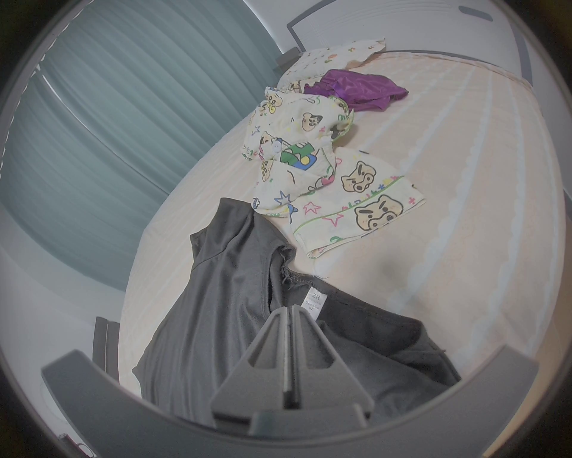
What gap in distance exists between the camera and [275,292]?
0.144 metres

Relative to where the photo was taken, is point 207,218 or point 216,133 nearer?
point 207,218

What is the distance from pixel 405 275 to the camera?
11.3cm

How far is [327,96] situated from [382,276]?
376mm

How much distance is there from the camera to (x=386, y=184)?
15.8 cm

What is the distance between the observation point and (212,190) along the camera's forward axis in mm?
443

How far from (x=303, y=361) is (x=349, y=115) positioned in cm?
31.4

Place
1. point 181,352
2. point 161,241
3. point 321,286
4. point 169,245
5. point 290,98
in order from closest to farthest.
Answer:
point 321,286 < point 181,352 < point 290,98 < point 169,245 < point 161,241

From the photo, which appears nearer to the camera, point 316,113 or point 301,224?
point 301,224

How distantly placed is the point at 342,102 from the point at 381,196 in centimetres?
22.7

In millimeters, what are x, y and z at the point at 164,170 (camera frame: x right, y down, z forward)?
(-1097, -530, 1122)

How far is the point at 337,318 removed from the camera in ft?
0.395

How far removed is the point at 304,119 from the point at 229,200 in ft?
0.568

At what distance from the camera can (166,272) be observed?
353mm

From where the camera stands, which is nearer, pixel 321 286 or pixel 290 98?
pixel 321 286

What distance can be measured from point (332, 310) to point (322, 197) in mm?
137

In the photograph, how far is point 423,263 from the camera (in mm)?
108

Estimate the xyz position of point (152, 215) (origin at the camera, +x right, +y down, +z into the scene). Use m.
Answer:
(-1.358, -0.140, 1.268)

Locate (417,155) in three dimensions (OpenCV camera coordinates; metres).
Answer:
(0.176, -0.099, 0.156)

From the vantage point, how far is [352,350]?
9.9 centimetres

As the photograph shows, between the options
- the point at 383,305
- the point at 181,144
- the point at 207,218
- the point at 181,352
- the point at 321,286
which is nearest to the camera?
the point at 383,305

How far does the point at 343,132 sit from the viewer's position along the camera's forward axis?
213mm

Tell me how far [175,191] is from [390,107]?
1.174 meters
